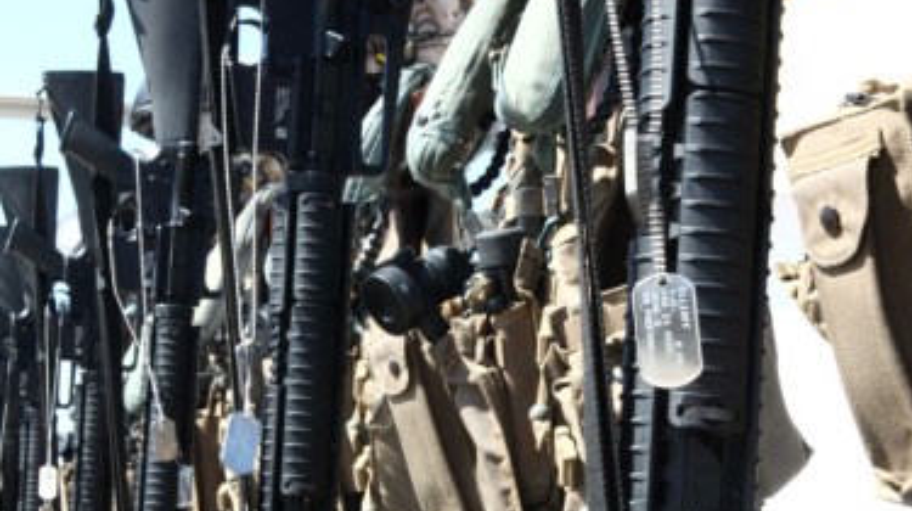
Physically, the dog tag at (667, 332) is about 0.05 m in length.
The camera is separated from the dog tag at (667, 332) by 1.24 m.
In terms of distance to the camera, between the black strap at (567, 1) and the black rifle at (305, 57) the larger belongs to the black rifle.
